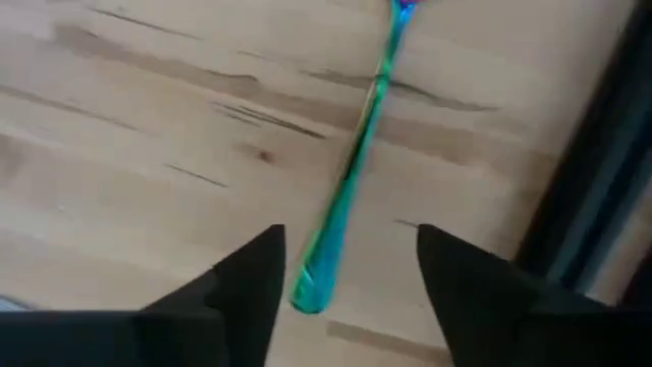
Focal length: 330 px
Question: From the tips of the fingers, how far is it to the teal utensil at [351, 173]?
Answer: 3.9cm

